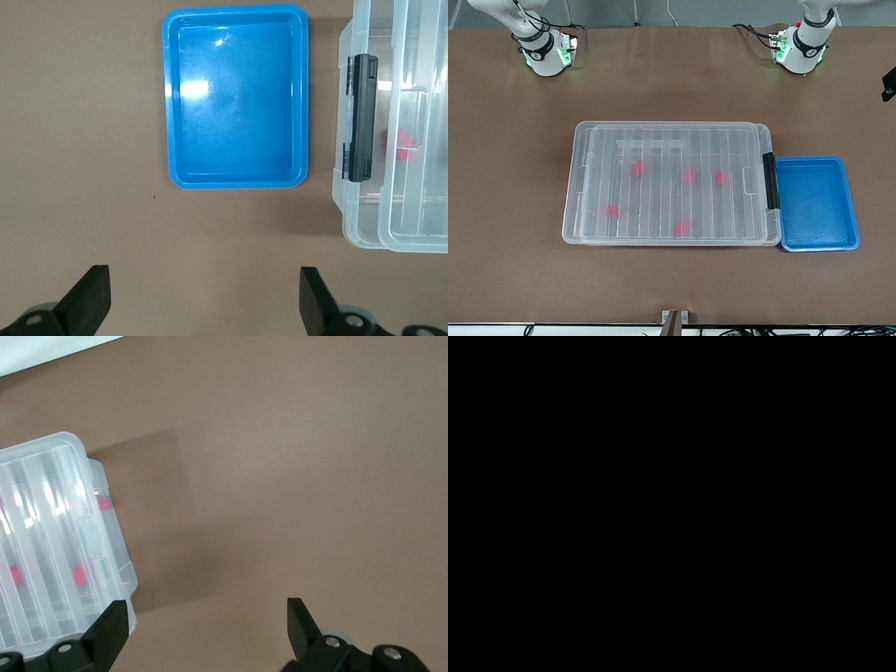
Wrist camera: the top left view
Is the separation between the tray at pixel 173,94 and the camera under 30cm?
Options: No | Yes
No
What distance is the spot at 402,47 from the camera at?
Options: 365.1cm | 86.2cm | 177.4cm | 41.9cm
41.9cm
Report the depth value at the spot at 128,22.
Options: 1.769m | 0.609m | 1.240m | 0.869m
0.609m
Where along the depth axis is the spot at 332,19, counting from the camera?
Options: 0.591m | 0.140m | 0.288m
0.591m
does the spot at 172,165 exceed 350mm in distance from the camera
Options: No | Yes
Yes
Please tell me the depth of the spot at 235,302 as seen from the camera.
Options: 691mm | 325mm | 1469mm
691mm
